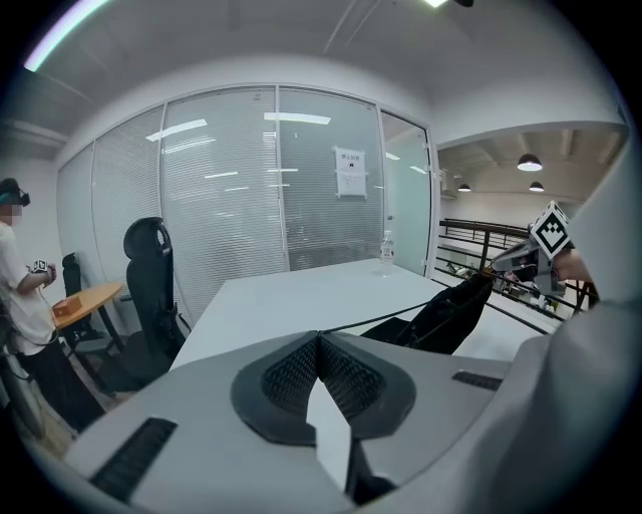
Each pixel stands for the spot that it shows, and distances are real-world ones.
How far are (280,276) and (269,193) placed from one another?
0.762 meters

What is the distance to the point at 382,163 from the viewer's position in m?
1.427

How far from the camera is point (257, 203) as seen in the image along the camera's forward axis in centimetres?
117.2

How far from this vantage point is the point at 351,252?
1557 millimetres

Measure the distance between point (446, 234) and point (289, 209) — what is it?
273.1 centimetres

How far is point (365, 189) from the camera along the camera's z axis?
1.435 metres

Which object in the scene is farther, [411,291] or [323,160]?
[323,160]

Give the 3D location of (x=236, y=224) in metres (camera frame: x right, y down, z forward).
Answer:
(-0.680, -0.270, 1.158)

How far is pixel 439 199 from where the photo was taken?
1729 millimetres

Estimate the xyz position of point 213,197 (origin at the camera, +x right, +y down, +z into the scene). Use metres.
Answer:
(-0.857, -0.487, 1.048)

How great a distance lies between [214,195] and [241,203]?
242mm

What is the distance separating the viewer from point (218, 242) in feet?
3.749

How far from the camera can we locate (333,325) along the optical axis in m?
0.418

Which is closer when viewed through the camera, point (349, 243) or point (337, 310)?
point (337, 310)

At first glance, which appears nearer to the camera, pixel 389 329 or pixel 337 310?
pixel 389 329

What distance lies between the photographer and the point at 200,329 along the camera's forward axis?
1.282 ft

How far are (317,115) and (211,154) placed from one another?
101.3 cm
